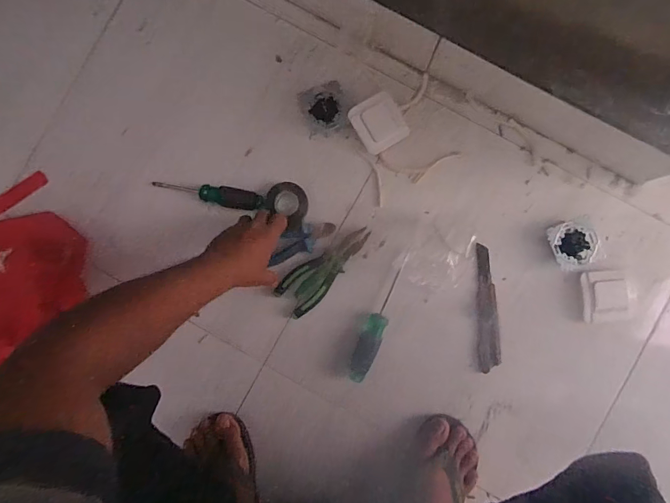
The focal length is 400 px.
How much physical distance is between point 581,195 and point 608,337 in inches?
8.71

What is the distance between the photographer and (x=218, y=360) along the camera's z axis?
63.5 cm

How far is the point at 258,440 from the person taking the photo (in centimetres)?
63.1

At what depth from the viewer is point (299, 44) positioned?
0.66m

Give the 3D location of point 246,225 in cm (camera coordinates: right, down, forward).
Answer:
(-12.2, -3.6, 55.2)

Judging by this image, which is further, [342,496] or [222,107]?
[222,107]

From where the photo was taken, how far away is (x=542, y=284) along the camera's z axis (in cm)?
61.3

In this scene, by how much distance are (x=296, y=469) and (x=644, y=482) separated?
0.52m

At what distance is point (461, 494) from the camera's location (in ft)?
1.90

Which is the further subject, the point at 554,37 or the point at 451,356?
the point at 451,356

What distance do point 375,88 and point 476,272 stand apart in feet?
1.07

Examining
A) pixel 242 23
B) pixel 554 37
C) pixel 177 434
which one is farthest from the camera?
pixel 242 23

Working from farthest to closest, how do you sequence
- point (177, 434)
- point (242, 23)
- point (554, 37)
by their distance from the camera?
point (242, 23) → point (177, 434) → point (554, 37)

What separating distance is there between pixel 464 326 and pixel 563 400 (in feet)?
0.60

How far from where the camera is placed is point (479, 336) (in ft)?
2.03

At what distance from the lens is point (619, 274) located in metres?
0.60

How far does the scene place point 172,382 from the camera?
23.92 inches

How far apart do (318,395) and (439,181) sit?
397 millimetres

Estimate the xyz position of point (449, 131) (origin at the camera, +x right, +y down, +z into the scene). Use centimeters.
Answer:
(18.5, -19.3, 64.2)

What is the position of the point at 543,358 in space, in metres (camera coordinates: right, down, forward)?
(0.321, 0.164, 0.614)

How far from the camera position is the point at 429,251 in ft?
2.04

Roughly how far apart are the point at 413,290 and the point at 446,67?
352mm
